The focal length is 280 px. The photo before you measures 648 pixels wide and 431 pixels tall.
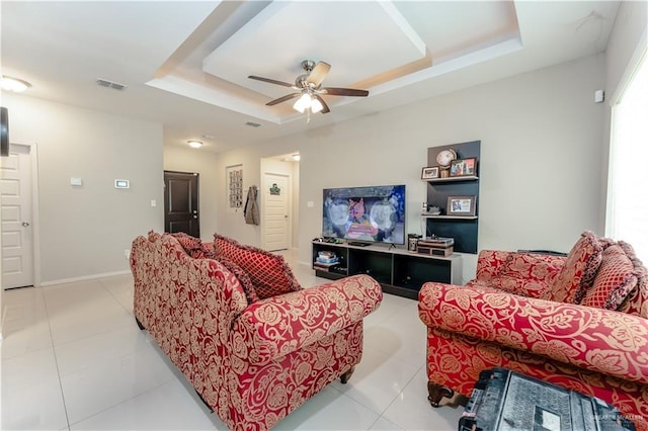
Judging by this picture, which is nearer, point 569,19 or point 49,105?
point 569,19

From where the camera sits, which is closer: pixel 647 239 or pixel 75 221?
pixel 647 239

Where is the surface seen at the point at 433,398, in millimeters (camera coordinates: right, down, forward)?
(616, 1025, 1560)

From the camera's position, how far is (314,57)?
2723 millimetres

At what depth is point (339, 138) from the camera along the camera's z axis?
472cm

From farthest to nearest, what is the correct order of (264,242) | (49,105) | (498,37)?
1. (264,242)
2. (49,105)
3. (498,37)

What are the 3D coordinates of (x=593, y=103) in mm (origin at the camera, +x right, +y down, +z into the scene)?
(2626, -1089, 2707)

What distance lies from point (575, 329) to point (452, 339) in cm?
54

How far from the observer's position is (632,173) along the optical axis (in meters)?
1.96

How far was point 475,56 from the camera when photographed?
2.88 metres

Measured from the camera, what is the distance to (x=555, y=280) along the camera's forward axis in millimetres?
1787

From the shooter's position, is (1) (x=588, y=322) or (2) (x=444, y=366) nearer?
(1) (x=588, y=322)

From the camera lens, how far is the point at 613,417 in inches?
34.4

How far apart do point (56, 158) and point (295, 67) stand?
374cm

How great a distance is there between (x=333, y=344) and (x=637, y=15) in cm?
274

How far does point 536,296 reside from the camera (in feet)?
6.46

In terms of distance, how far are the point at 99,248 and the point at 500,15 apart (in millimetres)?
5802

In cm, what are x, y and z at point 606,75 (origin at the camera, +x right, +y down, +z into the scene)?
(262, -130, 257)

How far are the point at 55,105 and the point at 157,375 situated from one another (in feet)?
14.1

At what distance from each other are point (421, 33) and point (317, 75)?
1086 mm

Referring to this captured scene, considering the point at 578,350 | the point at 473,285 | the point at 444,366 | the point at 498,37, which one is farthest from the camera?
the point at 498,37

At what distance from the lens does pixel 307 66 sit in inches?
112

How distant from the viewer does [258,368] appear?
123 centimetres
